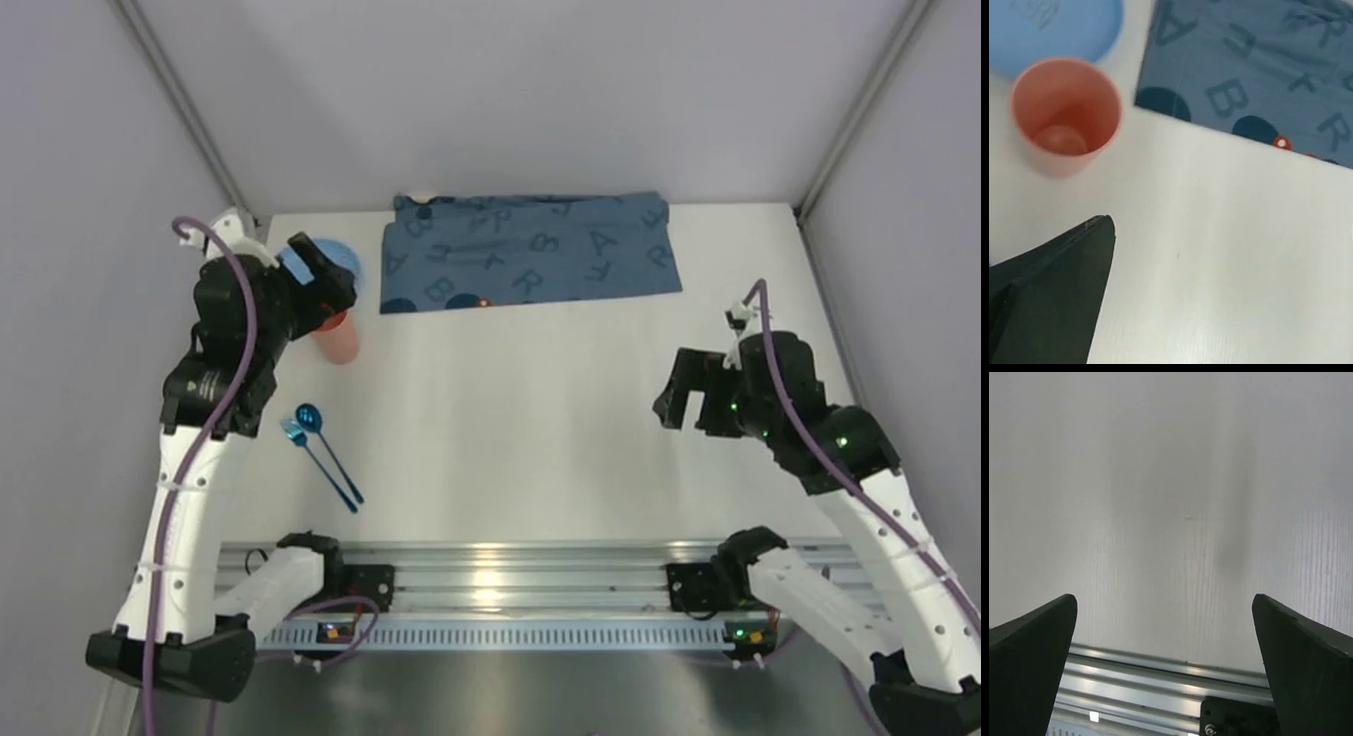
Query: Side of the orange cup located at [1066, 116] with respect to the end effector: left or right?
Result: Left for the orange cup located at [1066, 116].
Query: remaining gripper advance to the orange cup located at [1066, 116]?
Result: 240 millimetres along the approach axis.
